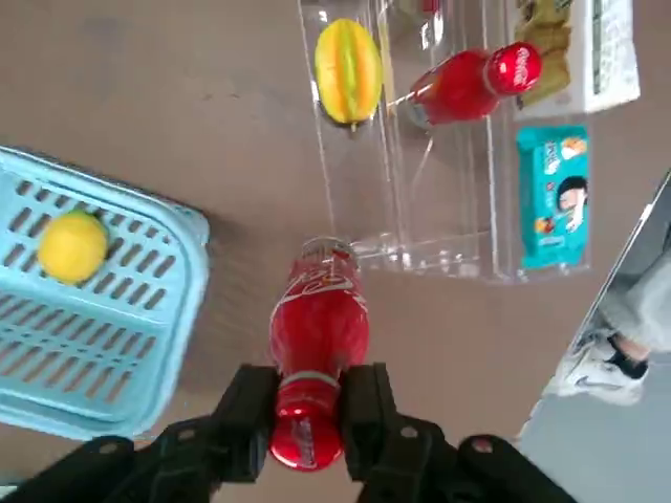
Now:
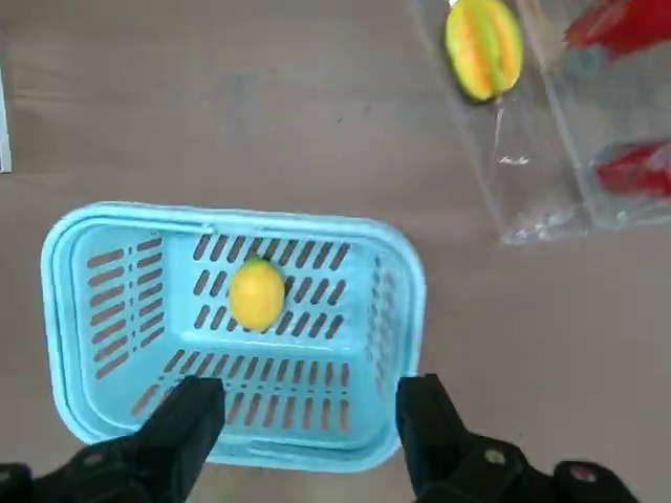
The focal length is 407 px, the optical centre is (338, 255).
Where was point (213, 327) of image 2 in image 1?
[23, 269]
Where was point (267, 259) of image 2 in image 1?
[97, 216]
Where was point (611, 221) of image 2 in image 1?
[433, 268]
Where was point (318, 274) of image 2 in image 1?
[149, 243]
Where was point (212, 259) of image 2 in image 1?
[37, 199]
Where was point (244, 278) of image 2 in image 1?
[59, 227]
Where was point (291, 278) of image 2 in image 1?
[121, 240]
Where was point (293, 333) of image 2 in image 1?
[111, 295]
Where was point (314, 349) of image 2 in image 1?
[128, 316]
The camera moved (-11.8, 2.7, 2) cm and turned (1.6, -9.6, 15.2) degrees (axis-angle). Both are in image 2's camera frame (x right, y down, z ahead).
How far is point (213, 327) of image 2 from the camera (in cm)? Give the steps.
In image 1: (23, 269)
Lens distortion: small
Without the rotation = (23, 269) rotated by (-1.6, 9.6, -15.2) degrees = (133, 344)
Disparity in x = 133 - 213 = -80 px
Pixels from centre = 133 - 338 = -205 px
Depth = (focal length · move right - pixels from centre · move ahead) / disparity = (407 · (-11.8) - (-205) · 2) / (-80) = (-4802.6 - (-410)) / (-80) = -4392.6 / (-80) = 54.9 cm
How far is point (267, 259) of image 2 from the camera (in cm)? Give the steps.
In image 1: (97, 216)
Lens distortion: small
Without the rotation = (97, 216) rotated by (-1.6, 9.6, -15.2) degrees = (181, 281)
Disparity in x = 181 - 267 = -86 px
Pixels from centre = 181 - 338 = -157 px
Depth = (focal length · move right - pixels from centre · move ahead) / disparity = (407 · (-11.8) - (-157) · 2) / (-86) = (-4802.6 - (-314)) / (-86) = -4488.6 / (-86) = 52.2 cm
